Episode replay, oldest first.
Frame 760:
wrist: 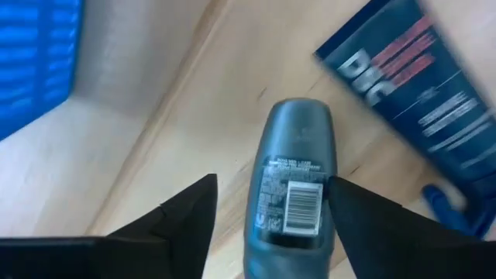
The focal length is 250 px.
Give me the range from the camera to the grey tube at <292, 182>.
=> 110 mm, roughly.
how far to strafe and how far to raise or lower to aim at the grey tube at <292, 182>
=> About 8 mm to the right and 1 mm up.
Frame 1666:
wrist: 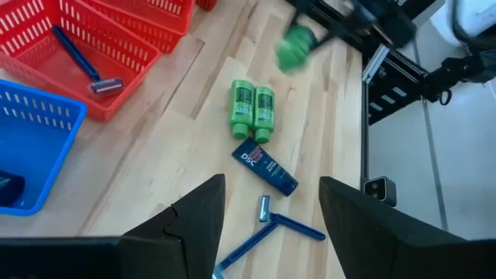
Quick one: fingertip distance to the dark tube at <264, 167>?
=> It measures 258 mm.
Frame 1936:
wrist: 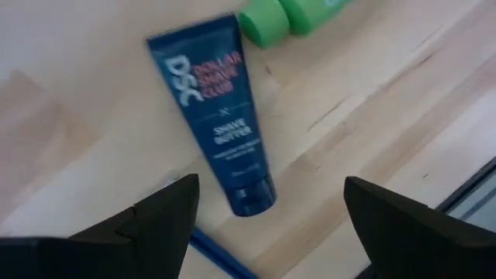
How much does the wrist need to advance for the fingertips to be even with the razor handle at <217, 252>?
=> The razor handle at <217, 252>: 35 mm.
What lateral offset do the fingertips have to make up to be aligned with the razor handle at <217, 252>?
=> 32 mm to the left to line up with the razor handle at <217, 252>.
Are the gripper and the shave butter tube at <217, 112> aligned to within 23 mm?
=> no
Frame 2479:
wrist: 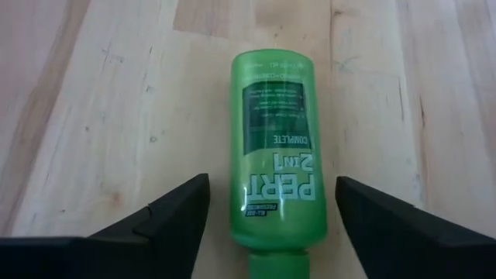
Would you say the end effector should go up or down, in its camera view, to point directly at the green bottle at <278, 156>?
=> Up.
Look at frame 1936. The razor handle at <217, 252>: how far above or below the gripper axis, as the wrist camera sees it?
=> Nudge it 70 mm down.
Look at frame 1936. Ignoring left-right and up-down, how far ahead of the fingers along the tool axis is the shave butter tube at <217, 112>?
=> 24 mm.
